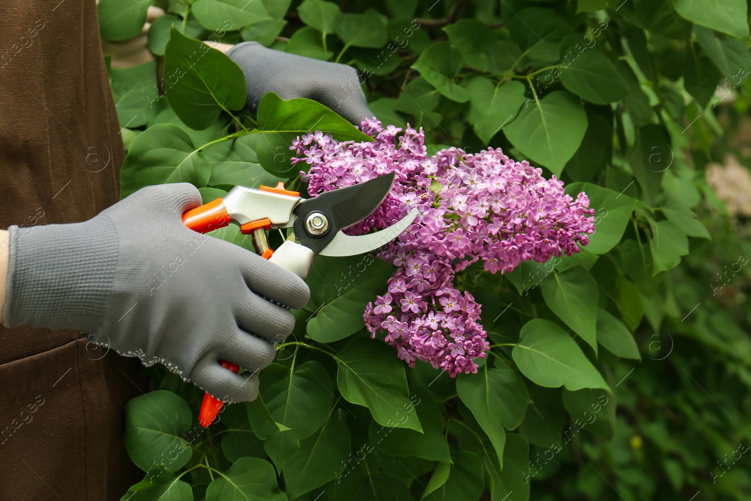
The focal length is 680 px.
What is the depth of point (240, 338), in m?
0.405
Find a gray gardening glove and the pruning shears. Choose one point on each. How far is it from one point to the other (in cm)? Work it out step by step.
Gray gardening glove: at (300, 80), depth ≈ 54.1 cm
Pruning shears: at (306, 229), depth ≈ 42.5 cm
Offset in the image plane ≈ 12.4 cm
Depth offset = 54.1 - 42.5 = 11.6 cm
Distance = √(offset in the image plane² + depth offset²) = √(12.4² + 11.6²) = 17.0 cm
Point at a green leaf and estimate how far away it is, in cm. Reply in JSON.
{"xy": [304, 118], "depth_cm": 46.1}
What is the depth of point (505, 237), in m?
0.440
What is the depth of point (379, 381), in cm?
46.5
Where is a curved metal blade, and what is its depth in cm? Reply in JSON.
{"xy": [367, 240], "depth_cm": 42.8}
